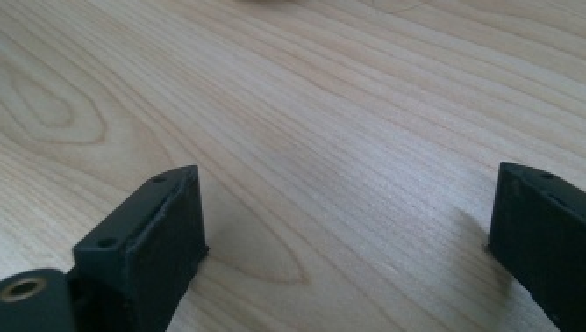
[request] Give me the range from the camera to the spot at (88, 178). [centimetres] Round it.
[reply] 11 cm.
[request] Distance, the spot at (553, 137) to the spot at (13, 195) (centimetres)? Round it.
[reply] 16 cm.
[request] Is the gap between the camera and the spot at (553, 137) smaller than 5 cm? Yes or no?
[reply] No.
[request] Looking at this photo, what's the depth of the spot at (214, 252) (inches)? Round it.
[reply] 4 in.
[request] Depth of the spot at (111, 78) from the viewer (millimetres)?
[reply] 133 mm.
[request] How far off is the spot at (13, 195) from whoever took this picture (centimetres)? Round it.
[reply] 11 cm.
